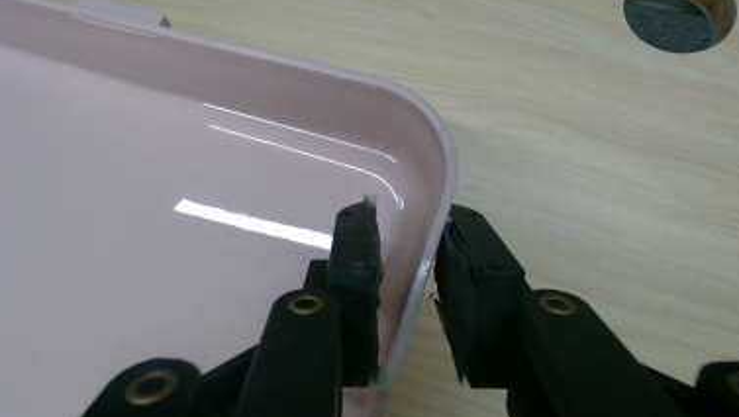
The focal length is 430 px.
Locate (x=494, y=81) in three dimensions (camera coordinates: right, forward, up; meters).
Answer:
(0.062, 0.209, 0.063)

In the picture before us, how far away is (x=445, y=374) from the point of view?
0.593 feet

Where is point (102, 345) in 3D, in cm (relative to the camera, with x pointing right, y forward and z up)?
(-9.8, 15.6, -5.1)

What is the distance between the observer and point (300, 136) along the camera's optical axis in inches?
6.83

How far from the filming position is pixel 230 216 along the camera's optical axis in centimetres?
16.9

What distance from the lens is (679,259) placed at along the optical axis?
17.9 cm

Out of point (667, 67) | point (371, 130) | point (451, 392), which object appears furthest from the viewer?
point (667, 67)

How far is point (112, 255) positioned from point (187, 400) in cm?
13.6

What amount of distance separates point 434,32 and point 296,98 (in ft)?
0.331

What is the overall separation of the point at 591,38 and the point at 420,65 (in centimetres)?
8.4

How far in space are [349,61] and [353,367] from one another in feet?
0.581

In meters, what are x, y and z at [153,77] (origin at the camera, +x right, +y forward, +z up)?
(-0.089, 0.174, 0.054)

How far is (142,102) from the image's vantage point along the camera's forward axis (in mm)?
182

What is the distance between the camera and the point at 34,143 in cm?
18.3

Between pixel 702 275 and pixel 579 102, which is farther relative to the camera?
pixel 579 102

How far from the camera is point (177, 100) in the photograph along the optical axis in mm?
180

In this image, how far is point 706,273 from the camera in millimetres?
177

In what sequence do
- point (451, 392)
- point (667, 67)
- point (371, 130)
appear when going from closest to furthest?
point (371, 130)
point (451, 392)
point (667, 67)

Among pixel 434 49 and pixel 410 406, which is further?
pixel 434 49

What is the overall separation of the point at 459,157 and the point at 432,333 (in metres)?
0.082

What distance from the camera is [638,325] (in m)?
0.176

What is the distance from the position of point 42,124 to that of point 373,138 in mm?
147

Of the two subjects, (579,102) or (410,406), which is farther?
(579,102)
